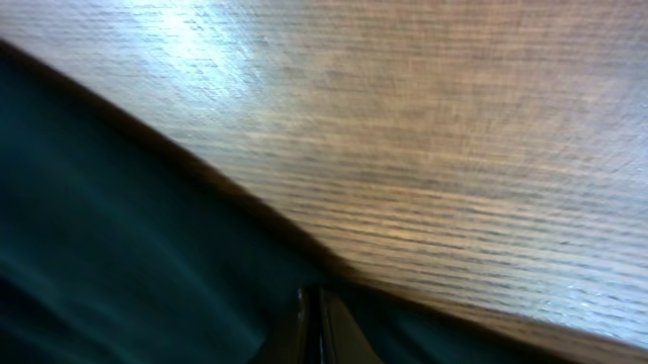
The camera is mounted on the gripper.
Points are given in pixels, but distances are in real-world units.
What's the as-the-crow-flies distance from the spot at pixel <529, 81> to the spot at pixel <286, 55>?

5.9 cm

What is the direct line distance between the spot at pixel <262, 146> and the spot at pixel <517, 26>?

7.0 cm

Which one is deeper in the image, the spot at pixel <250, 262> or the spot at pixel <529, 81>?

the spot at pixel <250, 262>

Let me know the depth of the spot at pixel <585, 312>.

8.8 cm

